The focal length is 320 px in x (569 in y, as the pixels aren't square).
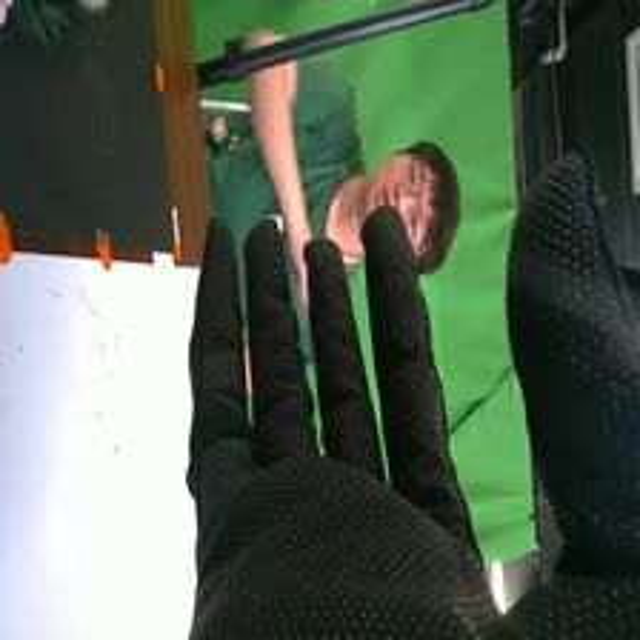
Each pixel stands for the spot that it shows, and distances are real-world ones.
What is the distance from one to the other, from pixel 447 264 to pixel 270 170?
90.4 centimetres

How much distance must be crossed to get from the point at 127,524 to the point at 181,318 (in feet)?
0.500

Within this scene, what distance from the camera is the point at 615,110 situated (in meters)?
2.022

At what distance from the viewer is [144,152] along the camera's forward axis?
0.327 m

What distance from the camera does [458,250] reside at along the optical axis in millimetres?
1447

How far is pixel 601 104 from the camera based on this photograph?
2.107 meters

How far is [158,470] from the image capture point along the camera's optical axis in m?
0.303

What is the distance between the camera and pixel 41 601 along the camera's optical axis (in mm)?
182

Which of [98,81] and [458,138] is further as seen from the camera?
[458,138]

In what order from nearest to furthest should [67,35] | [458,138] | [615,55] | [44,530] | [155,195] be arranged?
1. [44,530]
2. [67,35]
3. [155,195]
4. [458,138]
5. [615,55]

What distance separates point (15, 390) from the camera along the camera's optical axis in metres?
0.178

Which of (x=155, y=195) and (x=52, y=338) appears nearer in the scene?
(x=52, y=338)

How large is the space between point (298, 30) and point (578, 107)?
214.6 cm

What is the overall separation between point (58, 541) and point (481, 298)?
153.6 centimetres

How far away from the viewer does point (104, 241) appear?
0.842ft

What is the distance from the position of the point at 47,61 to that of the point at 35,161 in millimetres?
45

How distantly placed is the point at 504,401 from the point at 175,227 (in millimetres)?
1499

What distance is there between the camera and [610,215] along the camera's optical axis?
2.111 m

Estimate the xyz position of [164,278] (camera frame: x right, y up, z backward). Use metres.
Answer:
(-0.171, 0.024, -0.345)

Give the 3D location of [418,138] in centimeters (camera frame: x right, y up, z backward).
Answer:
(42.1, 44.6, -142.1)

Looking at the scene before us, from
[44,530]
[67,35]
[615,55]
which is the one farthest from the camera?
[615,55]

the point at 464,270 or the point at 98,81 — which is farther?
the point at 464,270

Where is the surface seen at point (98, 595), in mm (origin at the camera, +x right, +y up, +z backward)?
(-155, -108, -221)
